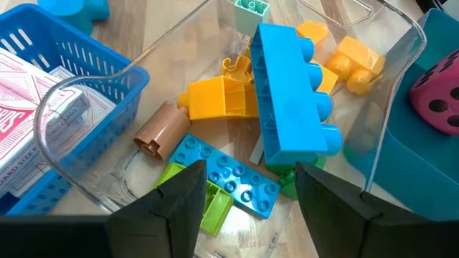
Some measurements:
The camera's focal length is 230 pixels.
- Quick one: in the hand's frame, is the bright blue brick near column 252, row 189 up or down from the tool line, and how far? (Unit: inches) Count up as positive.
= -2.4
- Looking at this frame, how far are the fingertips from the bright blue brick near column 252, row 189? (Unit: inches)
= 3.8
